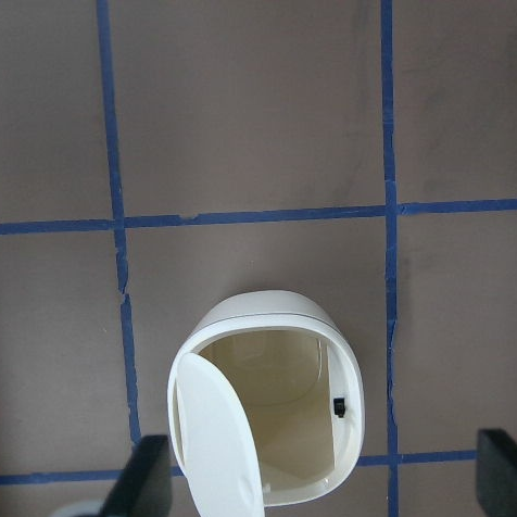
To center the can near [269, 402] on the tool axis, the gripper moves 25 mm to the left and 100 mm down.
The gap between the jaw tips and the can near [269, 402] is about 314 mm.
